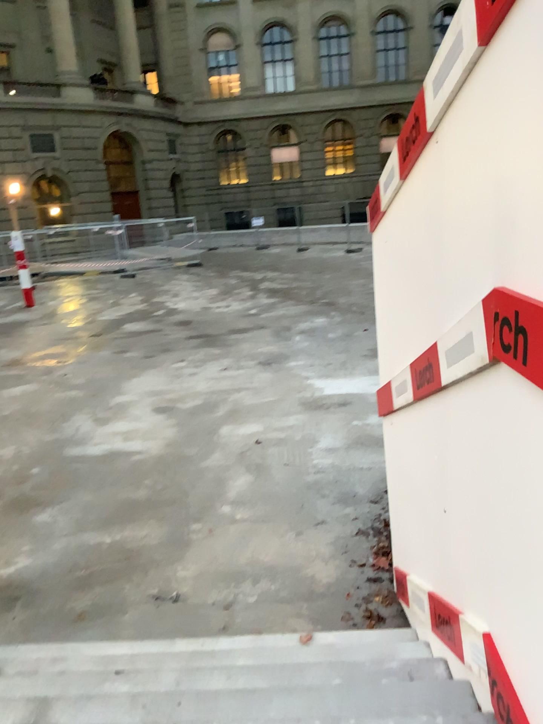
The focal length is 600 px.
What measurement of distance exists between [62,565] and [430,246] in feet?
10.3

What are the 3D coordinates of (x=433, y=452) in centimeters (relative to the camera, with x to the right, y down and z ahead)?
(56, 34, 207)

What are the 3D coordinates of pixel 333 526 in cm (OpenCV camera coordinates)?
(42, 115, 401)

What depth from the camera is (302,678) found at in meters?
2.08

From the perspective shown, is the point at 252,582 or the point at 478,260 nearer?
the point at 478,260

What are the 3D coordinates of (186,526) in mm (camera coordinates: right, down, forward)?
(-578, 1188, 4145)

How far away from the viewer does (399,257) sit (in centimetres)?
241

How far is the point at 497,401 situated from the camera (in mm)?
1333

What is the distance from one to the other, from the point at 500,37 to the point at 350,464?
13.1 ft

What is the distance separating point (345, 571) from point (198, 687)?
166 centimetres

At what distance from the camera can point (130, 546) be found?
3.97 meters

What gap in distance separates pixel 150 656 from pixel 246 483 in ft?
7.64

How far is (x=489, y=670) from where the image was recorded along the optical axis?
148 centimetres

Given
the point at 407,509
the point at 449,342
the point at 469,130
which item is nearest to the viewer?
the point at 469,130

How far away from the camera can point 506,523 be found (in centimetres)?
135

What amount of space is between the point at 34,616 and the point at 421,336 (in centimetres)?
265

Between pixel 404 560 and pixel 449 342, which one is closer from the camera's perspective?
pixel 449 342

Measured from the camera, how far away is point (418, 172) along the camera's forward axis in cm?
200

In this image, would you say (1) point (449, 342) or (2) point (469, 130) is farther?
(1) point (449, 342)

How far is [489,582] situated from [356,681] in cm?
80

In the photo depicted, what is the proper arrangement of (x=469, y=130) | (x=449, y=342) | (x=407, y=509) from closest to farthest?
(x=469, y=130), (x=449, y=342), (x=407, y=509)

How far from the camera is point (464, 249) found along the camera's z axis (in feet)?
5.01

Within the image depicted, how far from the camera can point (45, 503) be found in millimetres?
4527
